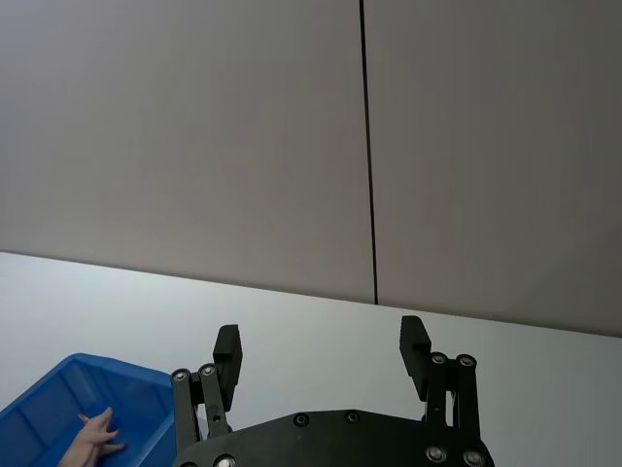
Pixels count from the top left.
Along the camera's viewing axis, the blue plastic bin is 0.391 m out.
